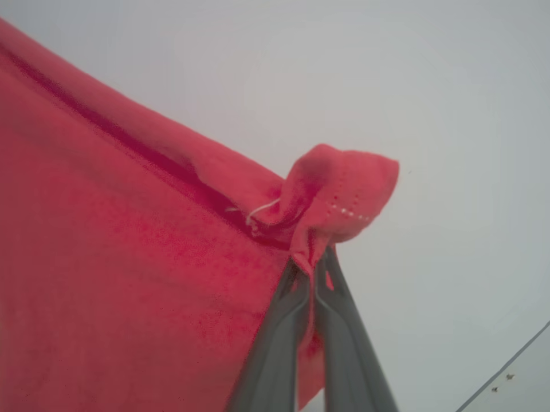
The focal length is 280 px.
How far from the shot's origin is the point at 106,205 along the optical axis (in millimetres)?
169

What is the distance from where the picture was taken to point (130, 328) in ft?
0.56

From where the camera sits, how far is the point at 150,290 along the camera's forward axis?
0.17m

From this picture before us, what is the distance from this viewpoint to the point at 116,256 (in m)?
0.17

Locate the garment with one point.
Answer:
(82, 240)

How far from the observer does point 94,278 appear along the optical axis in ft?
0.56

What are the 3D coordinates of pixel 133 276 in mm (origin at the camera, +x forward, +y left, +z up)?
(170, 80, -40)

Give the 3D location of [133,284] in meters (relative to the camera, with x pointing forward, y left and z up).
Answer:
(0.170, 0.080, -0.045)

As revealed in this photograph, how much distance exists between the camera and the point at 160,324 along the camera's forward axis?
167 millimetres

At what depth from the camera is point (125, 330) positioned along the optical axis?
0.17 meters

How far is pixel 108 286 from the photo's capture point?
0.17m
